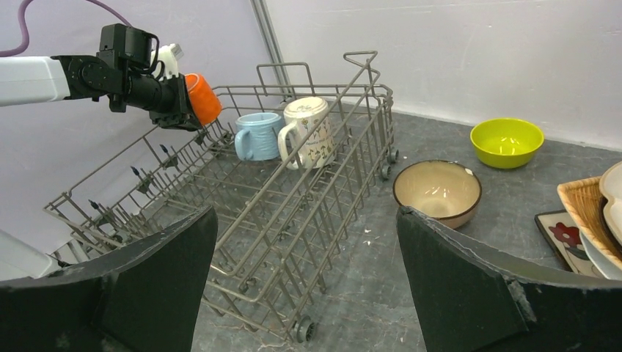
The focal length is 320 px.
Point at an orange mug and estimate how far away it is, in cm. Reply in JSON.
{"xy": [204, 99], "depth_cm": 65.8}
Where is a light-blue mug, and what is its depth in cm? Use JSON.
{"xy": [260, 125], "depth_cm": 65.1}
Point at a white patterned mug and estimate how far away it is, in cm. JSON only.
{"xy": [305, 111], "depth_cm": 58.3}
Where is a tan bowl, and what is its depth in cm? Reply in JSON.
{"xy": [437, 186], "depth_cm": 53.6}
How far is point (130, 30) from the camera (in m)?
0.487
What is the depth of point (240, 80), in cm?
94.1
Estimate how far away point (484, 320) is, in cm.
7.5
